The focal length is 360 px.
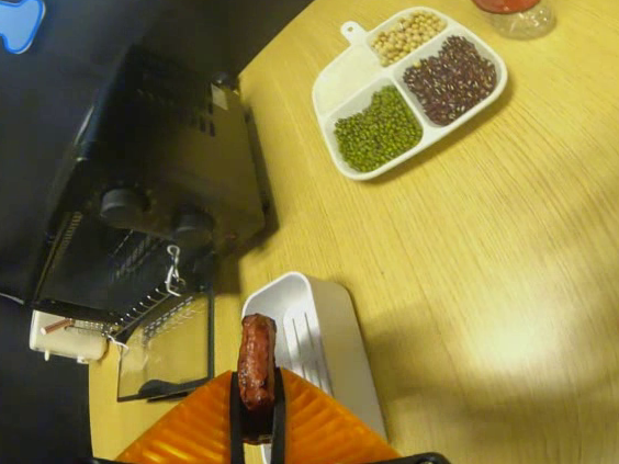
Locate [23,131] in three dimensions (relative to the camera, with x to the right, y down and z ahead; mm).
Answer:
(-478, -200, 432)

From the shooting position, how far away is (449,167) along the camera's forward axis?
215 mm

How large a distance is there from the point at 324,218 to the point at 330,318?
10.6 centimetres

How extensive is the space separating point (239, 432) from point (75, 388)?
1.336 metres

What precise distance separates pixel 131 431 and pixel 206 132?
0.567 m

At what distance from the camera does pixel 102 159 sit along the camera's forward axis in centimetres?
21.1

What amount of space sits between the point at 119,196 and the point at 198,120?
0.134 metres

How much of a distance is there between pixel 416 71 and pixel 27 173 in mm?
673

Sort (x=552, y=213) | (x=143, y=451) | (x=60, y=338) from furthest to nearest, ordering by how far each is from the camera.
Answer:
(x=60, y=338) → (x=552, y=213) → (x=143, y=451)

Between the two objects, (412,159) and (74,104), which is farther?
(74,104)

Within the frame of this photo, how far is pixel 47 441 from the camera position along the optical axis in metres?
0.797

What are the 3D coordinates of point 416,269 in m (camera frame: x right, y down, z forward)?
(0.068, 0.026, 0.216)

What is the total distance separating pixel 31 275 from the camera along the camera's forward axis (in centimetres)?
31.1

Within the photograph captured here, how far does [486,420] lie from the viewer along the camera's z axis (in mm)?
149

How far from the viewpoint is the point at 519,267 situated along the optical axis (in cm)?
16.9

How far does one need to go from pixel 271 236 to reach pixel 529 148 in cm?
23.9

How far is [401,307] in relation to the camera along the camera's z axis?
0.216 m

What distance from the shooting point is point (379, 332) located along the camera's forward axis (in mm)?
221

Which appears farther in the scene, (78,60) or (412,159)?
(78,60)

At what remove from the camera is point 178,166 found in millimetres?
259

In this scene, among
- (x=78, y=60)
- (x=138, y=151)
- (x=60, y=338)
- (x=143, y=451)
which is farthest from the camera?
(x=60, y=338)

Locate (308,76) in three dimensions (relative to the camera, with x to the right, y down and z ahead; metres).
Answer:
(0.005, -0.191, 0.351)

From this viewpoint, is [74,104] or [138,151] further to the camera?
[74,104]
